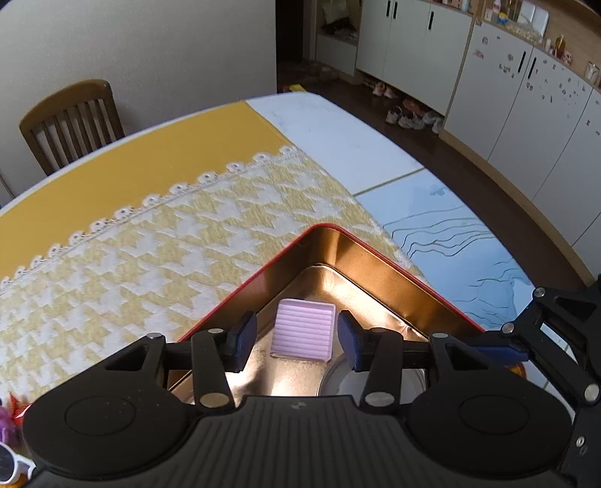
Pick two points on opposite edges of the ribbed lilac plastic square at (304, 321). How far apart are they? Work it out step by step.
Actual size ≈ 4.3 cm
Endpoints: (300, 360), (307, 300)
Size in pixels = √((307 - 300)² + (360 - 300)²) = 60 px
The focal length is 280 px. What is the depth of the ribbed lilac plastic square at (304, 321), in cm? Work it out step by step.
Distance = focal length · actual size / size in pixels = 280 · 4.3 / 60 = 20.1 cm
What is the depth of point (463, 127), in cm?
151.9
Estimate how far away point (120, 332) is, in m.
0.196
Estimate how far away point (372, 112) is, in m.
1.916
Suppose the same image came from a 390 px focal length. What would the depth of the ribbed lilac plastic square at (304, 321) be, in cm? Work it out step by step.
Distance = focal length · actual size / size in pixels = 390 · 4.3 / 60 = 27.9 cm
